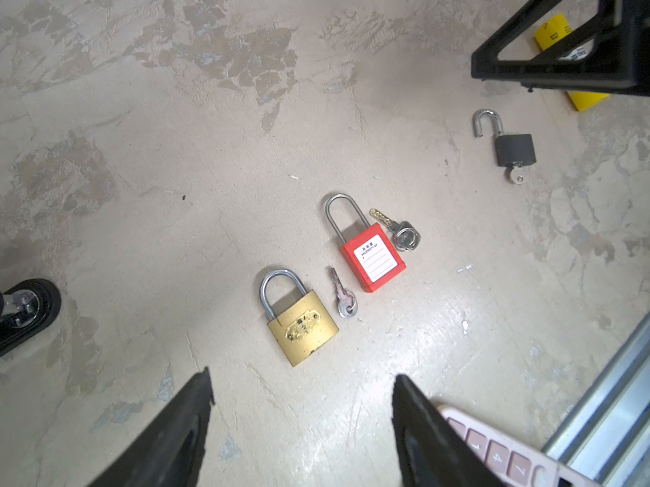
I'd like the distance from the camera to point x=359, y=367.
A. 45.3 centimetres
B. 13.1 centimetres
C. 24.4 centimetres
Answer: C
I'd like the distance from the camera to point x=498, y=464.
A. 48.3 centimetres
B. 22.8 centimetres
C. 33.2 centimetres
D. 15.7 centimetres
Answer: B
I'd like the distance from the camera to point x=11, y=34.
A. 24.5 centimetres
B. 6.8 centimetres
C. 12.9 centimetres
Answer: A
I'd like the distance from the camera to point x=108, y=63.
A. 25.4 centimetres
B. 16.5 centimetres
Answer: A
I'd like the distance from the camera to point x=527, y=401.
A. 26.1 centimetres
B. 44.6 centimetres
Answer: A
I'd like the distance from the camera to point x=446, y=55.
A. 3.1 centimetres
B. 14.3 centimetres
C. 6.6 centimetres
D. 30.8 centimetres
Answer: D
